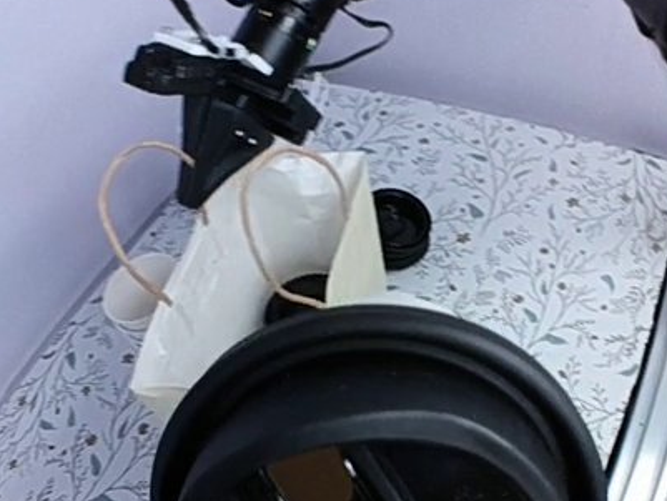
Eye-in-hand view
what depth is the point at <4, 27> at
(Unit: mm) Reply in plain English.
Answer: Along the camera's viewing axis, the point at <4, 27> is 580 mm out.
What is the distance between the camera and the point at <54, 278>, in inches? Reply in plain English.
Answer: From the lens, the point at <54, 278> is about 30 in away.
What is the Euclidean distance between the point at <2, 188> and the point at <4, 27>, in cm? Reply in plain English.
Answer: The vector from the point at <2, 188> to the point at <4, 27> has a length of 20 cm.
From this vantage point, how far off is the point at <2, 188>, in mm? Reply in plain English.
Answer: The point at <2, 188> appears at a camera distance of 646 mm.
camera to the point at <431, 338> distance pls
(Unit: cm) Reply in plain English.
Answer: The z-distance from the camera to the point at <431, 338> is 9 cm.
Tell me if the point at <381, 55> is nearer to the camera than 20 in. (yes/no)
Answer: No.
